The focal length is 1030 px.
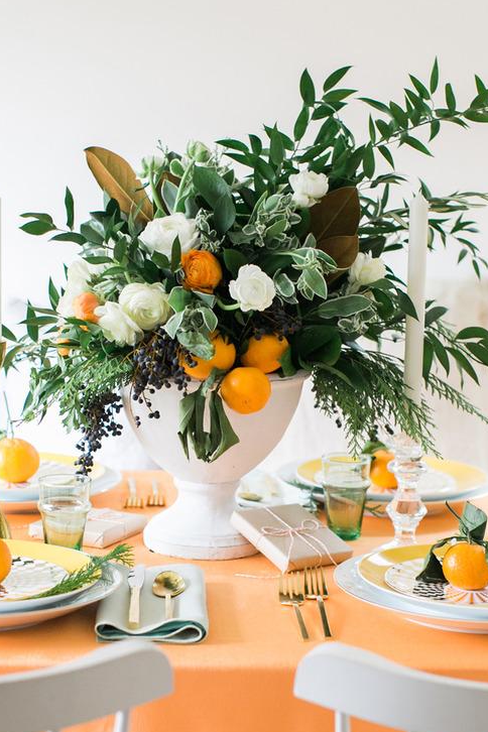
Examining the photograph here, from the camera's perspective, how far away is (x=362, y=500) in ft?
5.06

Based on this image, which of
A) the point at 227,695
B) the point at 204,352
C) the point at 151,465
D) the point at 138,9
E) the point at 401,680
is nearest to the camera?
the point at 401,680

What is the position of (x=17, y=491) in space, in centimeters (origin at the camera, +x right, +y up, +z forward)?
(-38, -21, 169)

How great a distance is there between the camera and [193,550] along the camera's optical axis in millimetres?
1456

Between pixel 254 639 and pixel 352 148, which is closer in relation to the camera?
pixel 254 639

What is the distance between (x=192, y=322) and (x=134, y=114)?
2.00 meters

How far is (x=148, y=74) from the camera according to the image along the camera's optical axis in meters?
3.16

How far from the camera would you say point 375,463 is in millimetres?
1753

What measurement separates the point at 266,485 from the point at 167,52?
183 cm

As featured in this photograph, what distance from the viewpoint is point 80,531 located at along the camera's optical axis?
139cm

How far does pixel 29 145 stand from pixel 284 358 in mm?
2028

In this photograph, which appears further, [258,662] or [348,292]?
[348,292]

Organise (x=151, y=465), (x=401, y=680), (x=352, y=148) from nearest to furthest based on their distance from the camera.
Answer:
(x=401, y=680) < (x=352, y=148) < (x=151, y=465)

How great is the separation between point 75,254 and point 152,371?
1.96 metres

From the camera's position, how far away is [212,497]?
58.5 inches

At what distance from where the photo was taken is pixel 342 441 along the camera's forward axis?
3.00 metres

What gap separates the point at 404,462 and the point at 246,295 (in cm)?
38

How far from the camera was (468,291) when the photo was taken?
2.99 meters

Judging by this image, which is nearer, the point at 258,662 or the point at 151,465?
the point at 258,662

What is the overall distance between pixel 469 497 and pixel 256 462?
47cm

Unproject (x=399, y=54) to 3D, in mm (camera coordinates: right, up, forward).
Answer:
(467, 932, 3145)

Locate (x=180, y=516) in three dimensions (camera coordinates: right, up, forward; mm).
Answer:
(-92, -220, 1488)

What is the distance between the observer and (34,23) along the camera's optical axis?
10.3 ft
